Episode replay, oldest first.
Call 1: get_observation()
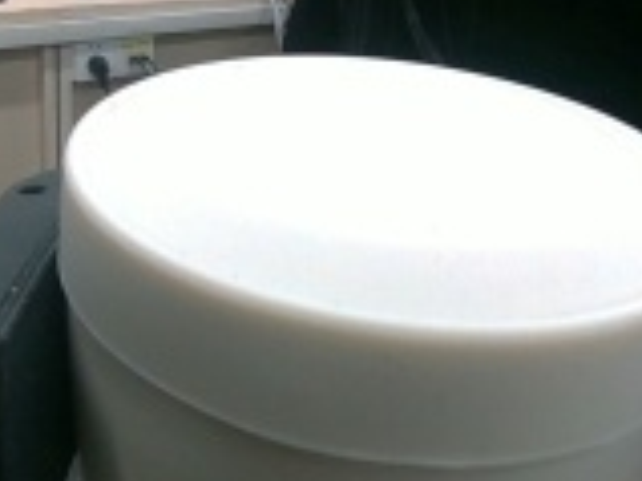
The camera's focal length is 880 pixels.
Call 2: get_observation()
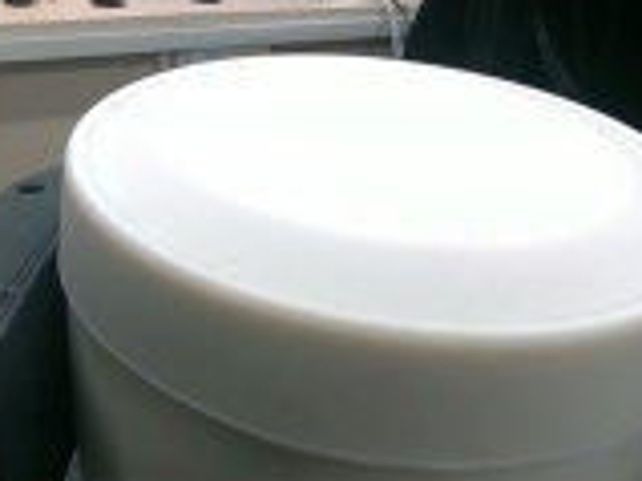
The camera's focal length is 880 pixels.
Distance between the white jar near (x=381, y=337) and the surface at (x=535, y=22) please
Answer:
1349 millimeters.
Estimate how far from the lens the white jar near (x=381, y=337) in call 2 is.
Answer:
57 millimeters.
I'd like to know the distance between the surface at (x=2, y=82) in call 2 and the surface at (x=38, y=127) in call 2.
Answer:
96 millimeters.
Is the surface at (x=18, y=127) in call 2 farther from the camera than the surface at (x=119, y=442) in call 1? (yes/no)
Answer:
Yes.
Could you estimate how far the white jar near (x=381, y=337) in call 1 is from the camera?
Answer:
60 millimeters.
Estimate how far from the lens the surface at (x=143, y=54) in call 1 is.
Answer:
1553 millimeters.
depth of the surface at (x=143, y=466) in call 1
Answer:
73 millimeters.
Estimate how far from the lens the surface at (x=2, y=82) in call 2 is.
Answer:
1359 millimeters.
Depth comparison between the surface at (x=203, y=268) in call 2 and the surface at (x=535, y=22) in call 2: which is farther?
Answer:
The surface at (x=535, y=22) in call 2.
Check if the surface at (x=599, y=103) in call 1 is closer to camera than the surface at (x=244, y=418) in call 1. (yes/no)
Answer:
No.
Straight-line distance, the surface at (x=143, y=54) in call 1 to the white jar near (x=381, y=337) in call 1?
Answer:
1567 millimeters.
